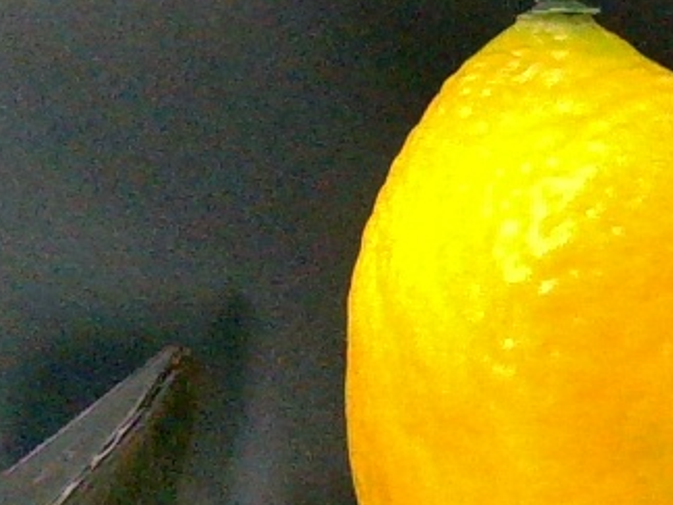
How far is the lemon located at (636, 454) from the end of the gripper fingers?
Roughly 1.3 in.
